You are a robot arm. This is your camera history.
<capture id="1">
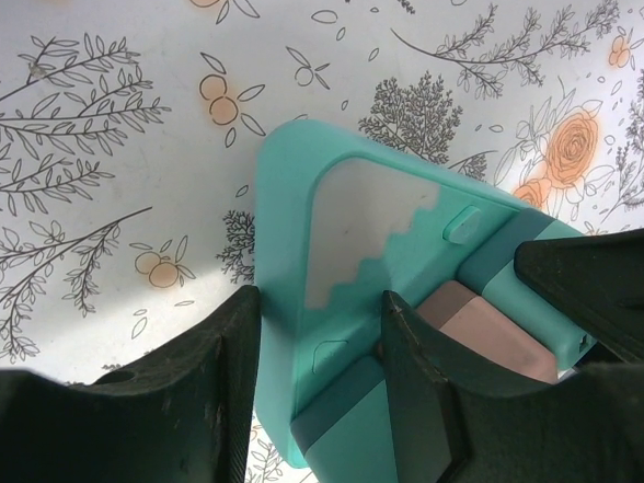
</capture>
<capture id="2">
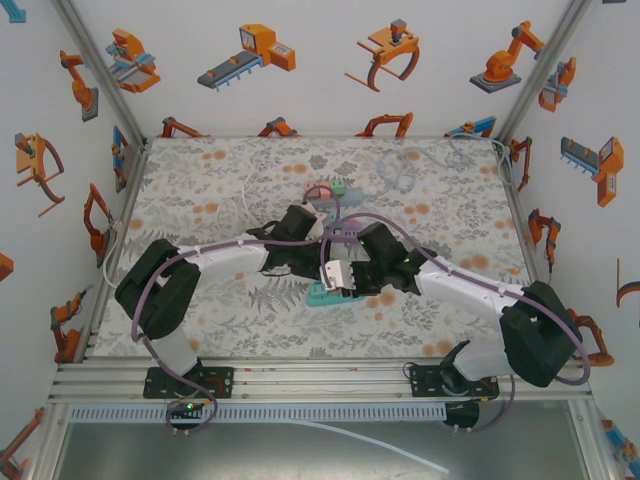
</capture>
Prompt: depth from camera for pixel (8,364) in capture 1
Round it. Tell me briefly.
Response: Estimated at 14 centimetres.

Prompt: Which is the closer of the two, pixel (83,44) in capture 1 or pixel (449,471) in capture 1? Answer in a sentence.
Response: Pixel (449,471) in capture 1 sits closer.

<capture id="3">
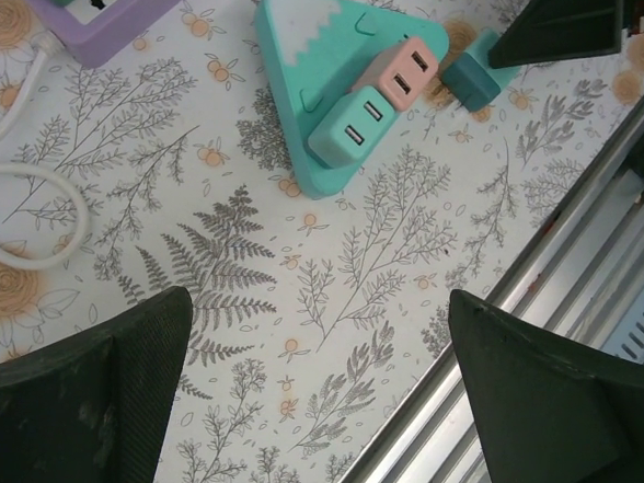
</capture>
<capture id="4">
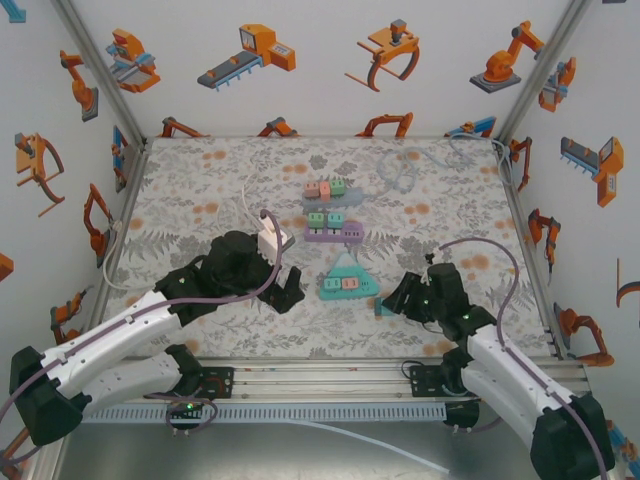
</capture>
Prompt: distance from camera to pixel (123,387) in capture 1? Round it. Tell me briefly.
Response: Depth: 6 centimetres.

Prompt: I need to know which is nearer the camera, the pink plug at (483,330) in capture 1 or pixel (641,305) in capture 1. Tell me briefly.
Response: Going with pixel (641,305) in capture 1.

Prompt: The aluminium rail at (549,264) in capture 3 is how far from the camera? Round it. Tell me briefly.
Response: Looks like 34 centimetres.

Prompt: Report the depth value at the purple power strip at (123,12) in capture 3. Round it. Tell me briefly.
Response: Roughly 26 centimetres.

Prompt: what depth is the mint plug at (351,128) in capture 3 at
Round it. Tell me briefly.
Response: Depth: 24 centimetres.

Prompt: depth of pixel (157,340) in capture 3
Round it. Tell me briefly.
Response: Close to 12 centimetres.

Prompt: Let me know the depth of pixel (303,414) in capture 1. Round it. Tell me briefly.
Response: Somewhere near 15 centimetres.

